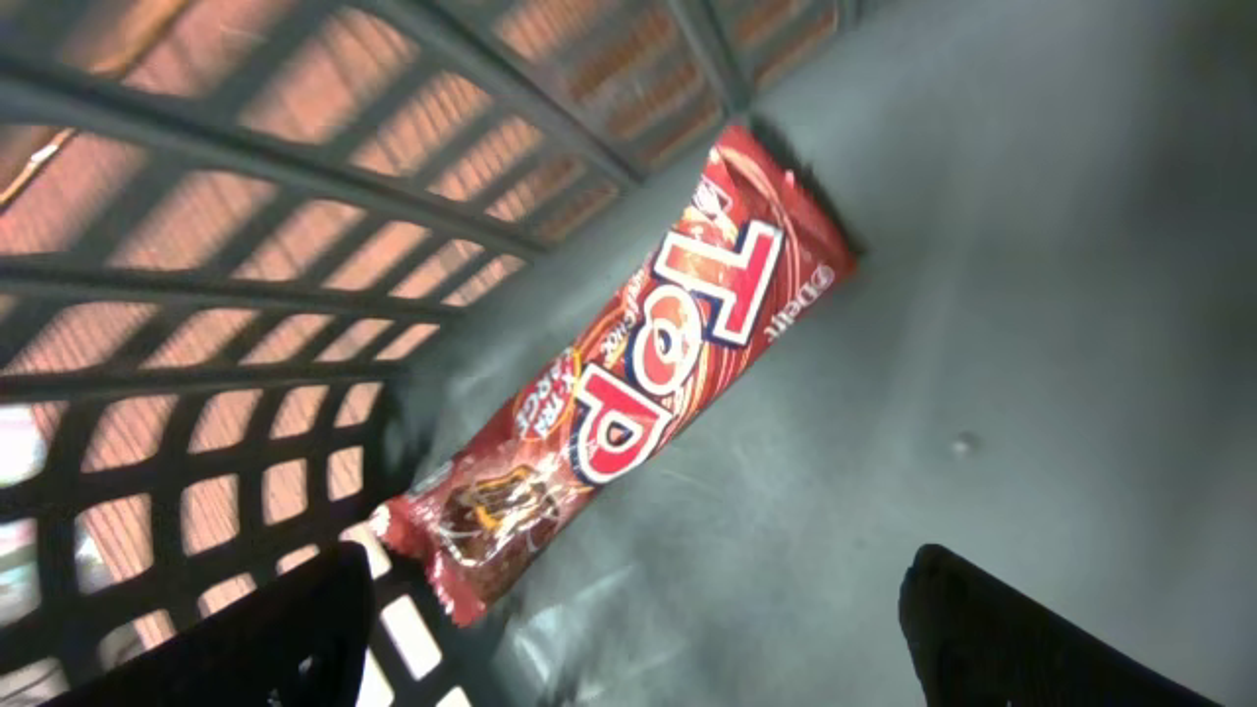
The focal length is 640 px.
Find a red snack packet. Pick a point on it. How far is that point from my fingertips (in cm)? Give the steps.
Where the fingertips would meet: pixel (627, 580), depth ~ 9.5 cm
Red snack packet: pixel (749, 258), depth ~ 17.0 cm
Ahead = object depth - fingertip depth = 17.0 - 9.5 = 7.5 cm
Right of the fingertips ~ 3.2 cm
Down from the fingertips ~ -5.9 cm
Distance = sqrt(ahead**2 + right**2 + down**2) = sqrt(7.5**2 + 3.2**2 + (-5.9)**2) = 10.1 cm
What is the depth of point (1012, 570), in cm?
18.0
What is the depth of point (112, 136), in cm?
8.7
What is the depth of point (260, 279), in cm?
13.4
